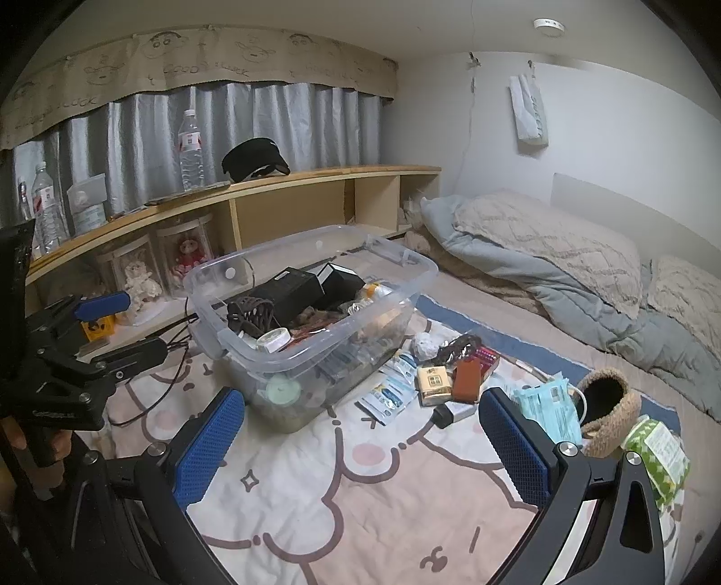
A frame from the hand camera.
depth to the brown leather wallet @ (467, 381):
444 mm
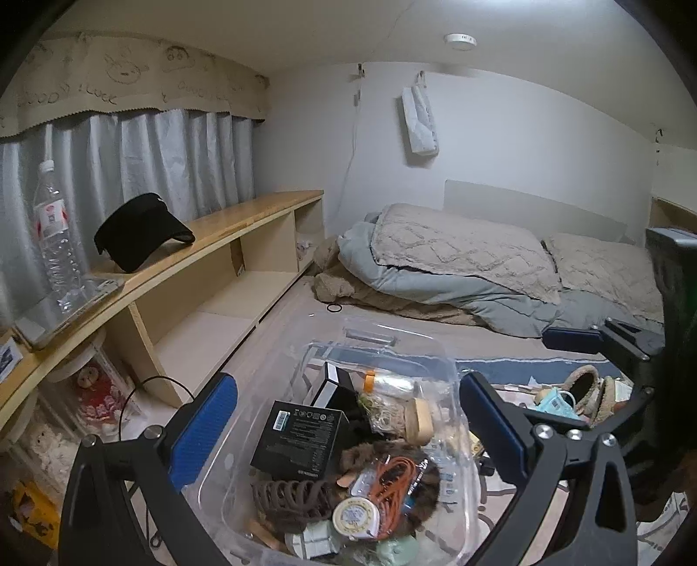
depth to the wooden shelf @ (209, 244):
511 mm
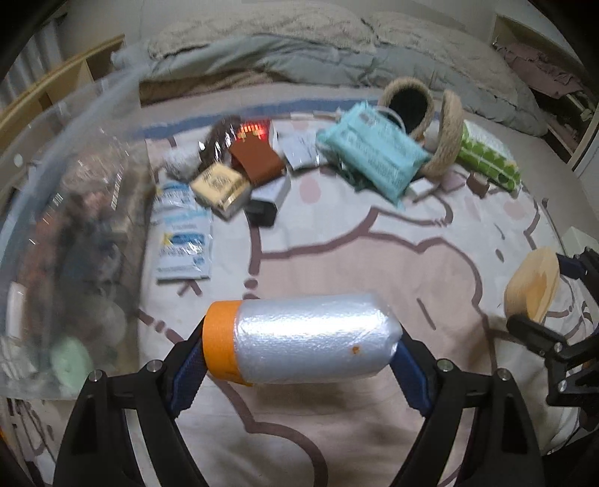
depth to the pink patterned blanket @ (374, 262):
237 mm
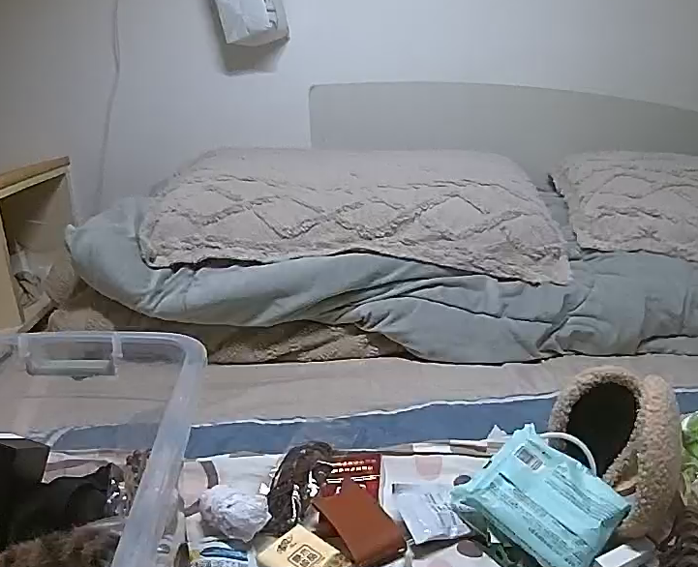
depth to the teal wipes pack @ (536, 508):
460 mm
